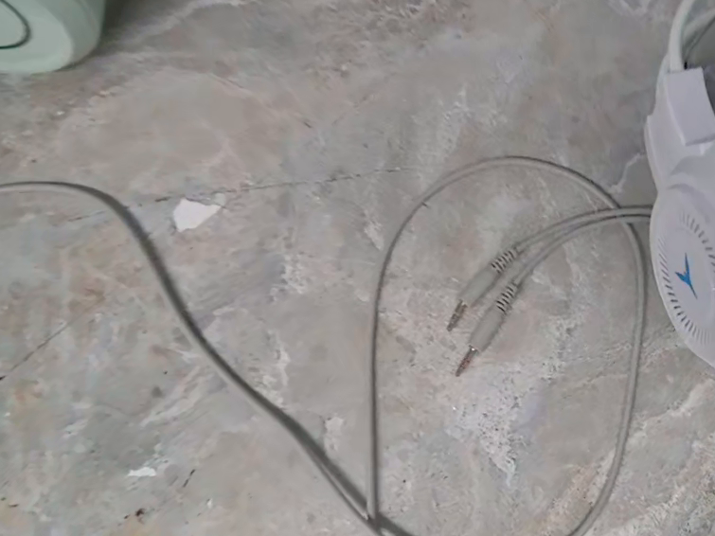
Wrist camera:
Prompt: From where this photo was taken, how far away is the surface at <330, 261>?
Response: ~33.0 cm.

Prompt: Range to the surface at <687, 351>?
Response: ~28.0 cm.

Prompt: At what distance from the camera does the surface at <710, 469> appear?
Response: ~26.3 cm.

